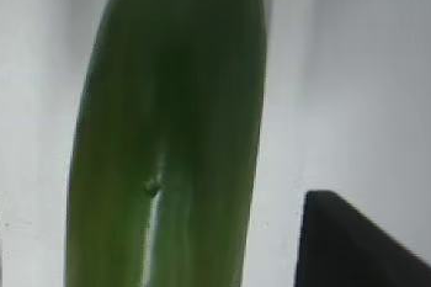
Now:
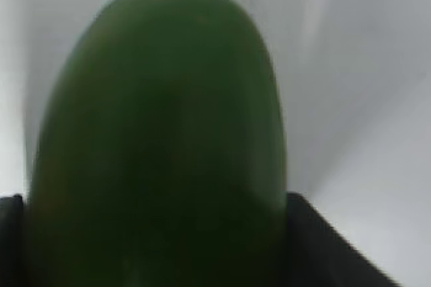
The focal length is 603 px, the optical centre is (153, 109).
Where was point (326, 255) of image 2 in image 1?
on the gripper
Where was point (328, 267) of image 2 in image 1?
on the gripper
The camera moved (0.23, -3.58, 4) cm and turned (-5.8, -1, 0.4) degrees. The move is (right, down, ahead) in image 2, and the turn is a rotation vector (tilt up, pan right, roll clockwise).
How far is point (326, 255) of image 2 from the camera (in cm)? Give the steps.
Match in image 1: it moves with the camera, so can't triangulate
Estimated depth ≈ 9.2 cm
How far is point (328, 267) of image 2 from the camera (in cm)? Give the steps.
Match in image 1: it moves with the camera, so can't triangulate
Estimated depth ≈ 8.8 cm
